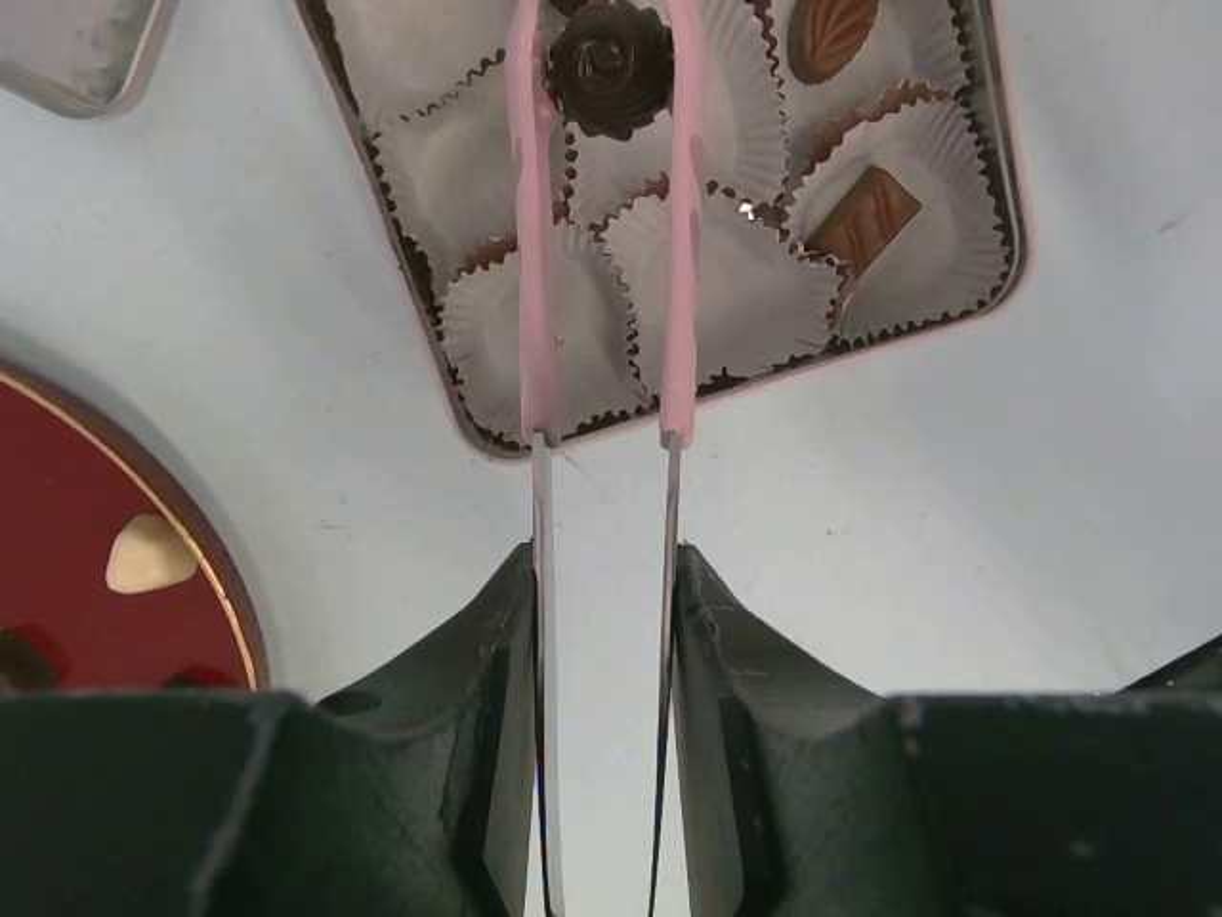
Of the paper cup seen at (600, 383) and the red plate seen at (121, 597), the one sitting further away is the red plate.
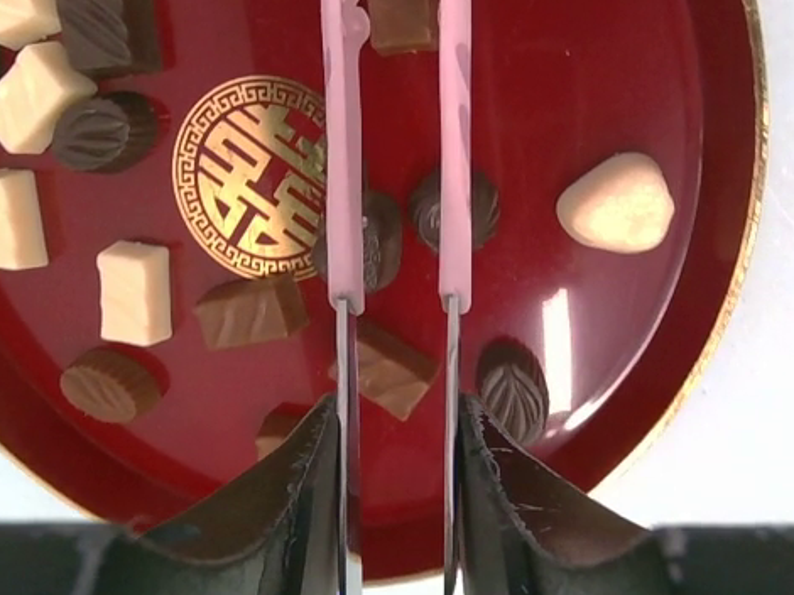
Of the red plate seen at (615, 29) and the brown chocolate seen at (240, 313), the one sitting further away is the brown chocolate.
